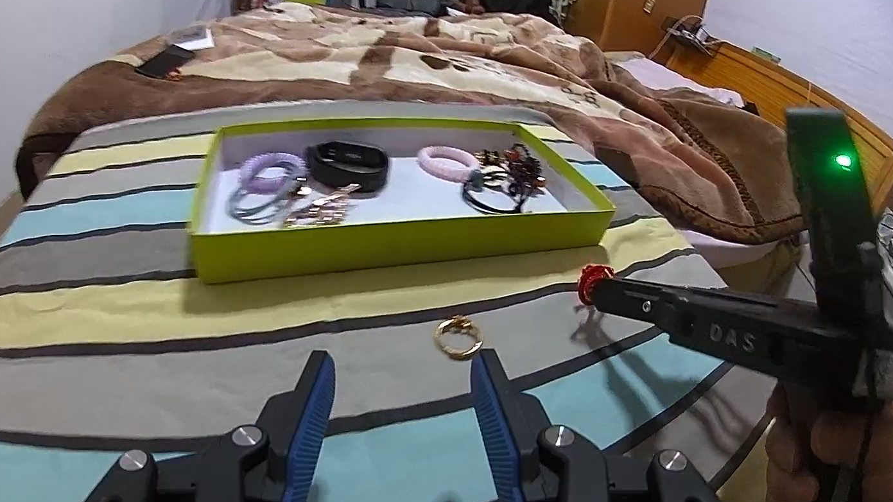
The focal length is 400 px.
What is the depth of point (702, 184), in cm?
58.1
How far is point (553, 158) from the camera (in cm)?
32.2
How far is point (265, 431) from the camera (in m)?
0.078
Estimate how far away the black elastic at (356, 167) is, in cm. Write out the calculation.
Actual span ≈ 6.2 cm
Edges: (306, 158), (388, 173)
Span in pixels = √((388 - 306)² + (173 - 158)²) = 83 px
Depth = focal length · actual span / span in pixels = 400 · 6.2 / 83 = 29.9 cm
